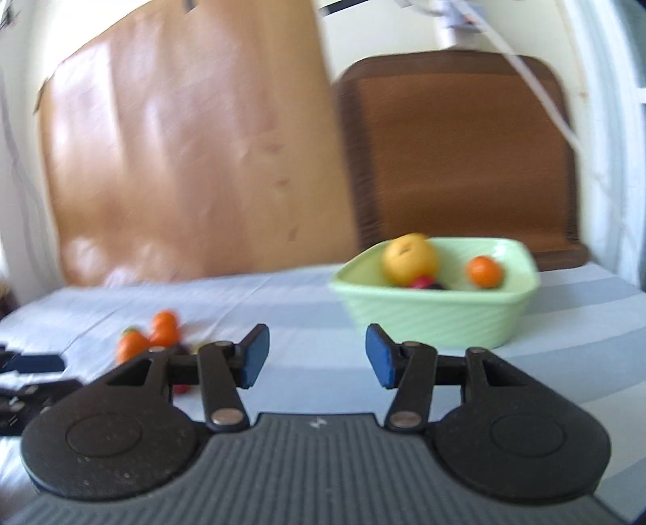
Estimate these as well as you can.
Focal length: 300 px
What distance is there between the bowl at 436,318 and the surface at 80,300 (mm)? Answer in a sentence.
The direct distance between the bowl at 436,318 and the surface at 80,300 works out to 629mm.
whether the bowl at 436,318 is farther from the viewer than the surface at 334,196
no
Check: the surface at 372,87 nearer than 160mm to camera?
no
